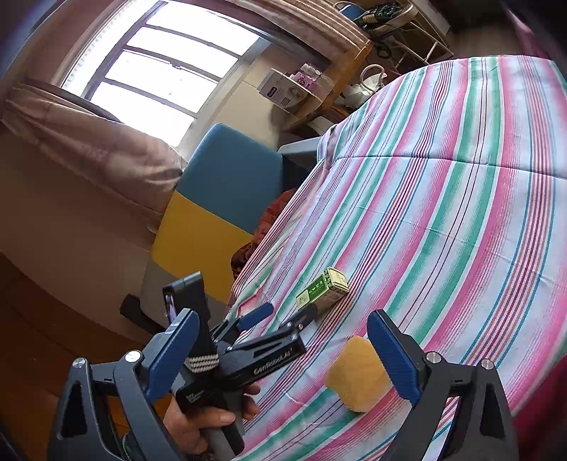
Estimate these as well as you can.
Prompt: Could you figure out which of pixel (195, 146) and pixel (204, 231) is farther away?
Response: pixel (195, 146)

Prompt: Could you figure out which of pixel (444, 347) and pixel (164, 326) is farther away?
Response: pixel (164, 326)

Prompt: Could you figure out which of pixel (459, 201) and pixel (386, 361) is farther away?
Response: pixel (459, 201)

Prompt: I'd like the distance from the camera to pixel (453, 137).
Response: 18.8 cm

